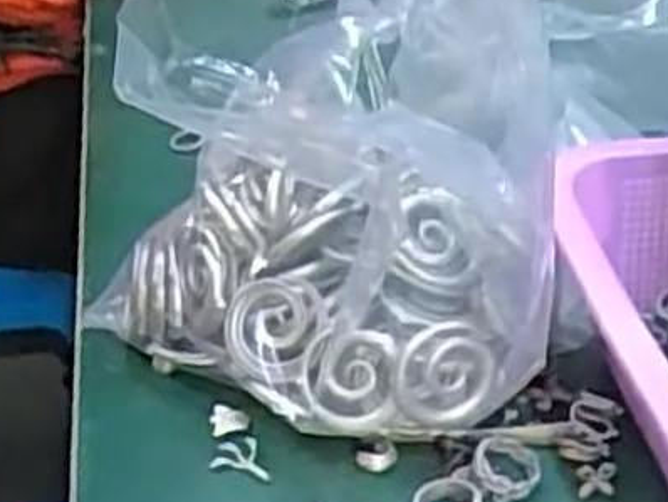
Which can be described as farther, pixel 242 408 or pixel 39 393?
pixel 39 393

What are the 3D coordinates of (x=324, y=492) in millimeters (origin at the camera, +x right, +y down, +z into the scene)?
(-3, 83, 406)

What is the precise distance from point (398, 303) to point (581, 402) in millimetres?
77

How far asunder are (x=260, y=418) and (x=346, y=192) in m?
0.089

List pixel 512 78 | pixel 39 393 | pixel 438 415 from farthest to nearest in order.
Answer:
pixel 39 393
pixel 512 78
pixel 438 415

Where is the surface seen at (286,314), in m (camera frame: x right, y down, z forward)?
(-0.017, 0.023, 0.427)

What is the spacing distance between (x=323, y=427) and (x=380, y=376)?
0.027 metres

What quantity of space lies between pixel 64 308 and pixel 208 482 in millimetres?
600

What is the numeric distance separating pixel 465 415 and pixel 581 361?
0.091m

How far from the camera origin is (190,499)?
0.409 m

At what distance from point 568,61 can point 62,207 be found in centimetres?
43.6

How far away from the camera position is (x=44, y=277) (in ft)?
3.197

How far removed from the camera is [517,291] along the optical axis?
0.409m

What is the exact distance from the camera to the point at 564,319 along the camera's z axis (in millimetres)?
481

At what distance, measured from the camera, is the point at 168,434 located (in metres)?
0.442

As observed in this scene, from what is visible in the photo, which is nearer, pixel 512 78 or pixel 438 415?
pixel 438 415

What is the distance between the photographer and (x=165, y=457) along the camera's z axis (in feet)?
1.416

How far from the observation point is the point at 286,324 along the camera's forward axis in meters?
0.425

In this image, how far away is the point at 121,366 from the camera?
0.471 meters

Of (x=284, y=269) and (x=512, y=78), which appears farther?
(x=512, y=78)

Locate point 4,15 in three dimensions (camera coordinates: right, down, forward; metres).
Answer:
(-0.239, -0.171, 0.870)

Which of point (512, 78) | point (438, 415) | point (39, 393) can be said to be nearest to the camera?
point (438, 415)

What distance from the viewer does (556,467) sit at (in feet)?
1.370
